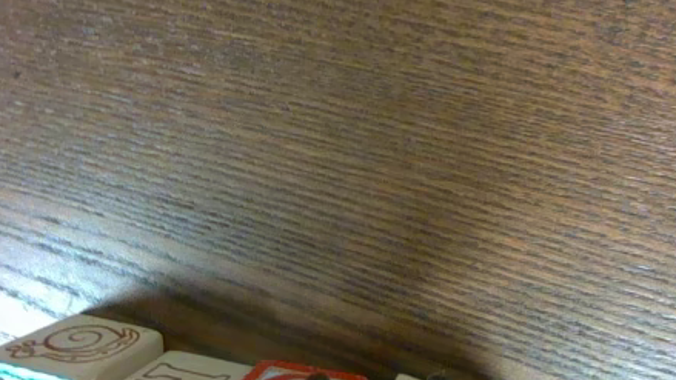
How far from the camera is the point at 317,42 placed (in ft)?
0.394

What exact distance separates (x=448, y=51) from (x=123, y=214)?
96 millimetres

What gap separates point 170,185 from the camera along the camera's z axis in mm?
136

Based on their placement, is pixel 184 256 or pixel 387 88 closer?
pixel 387 88

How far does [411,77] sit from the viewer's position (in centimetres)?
11.5

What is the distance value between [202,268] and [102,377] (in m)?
0.034

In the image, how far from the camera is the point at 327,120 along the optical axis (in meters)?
0.121

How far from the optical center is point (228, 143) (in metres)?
0.130

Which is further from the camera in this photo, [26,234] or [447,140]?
[26,234]

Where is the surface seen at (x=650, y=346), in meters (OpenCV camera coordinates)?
(0.070, 0.035, 0.104)

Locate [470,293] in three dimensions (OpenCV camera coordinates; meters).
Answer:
(0.031, 0.024, 0.115)

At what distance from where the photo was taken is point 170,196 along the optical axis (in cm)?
13.6

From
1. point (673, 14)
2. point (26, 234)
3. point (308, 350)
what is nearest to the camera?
point (673, 14)

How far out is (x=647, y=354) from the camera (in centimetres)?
10.5

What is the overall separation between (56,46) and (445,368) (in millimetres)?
133

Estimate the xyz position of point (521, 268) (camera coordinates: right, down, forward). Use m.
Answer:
(0.042, 0.018, 0.111)

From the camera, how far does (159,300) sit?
14.1 cm

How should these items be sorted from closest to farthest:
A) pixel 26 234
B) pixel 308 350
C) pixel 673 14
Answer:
pixel 673 14, pixel 308 350, pixel 26 234

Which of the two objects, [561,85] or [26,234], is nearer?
[561,85]

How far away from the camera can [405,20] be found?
0.114 metres

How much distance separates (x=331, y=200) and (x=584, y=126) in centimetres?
6.0

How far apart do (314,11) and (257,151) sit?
36mm
